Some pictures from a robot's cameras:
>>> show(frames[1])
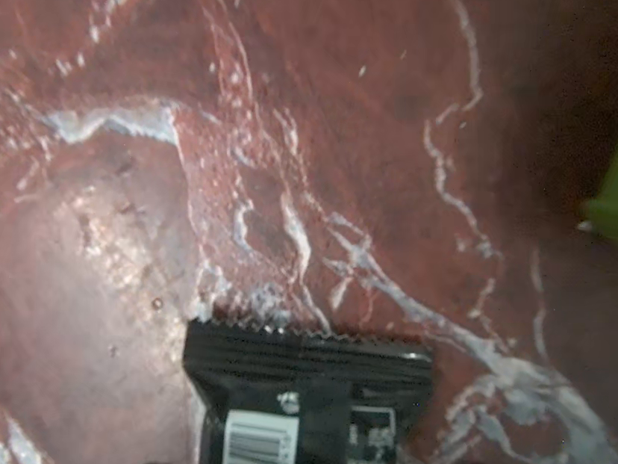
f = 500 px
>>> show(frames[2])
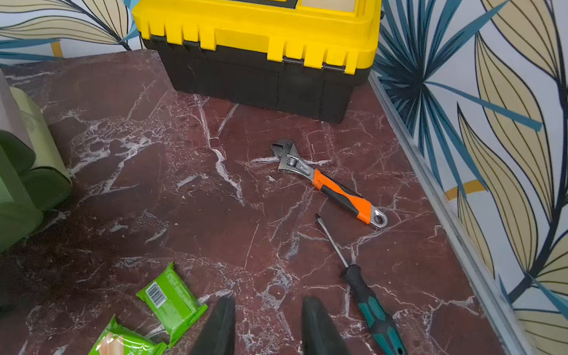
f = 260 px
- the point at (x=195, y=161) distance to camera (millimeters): 431
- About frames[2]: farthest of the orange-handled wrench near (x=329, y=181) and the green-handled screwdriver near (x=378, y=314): orange-handled wrench
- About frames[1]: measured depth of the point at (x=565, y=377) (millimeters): 119
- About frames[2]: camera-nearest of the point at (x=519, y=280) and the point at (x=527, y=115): point at (x=527, y=115)
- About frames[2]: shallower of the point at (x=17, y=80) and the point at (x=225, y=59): point at (x=225, y=59)
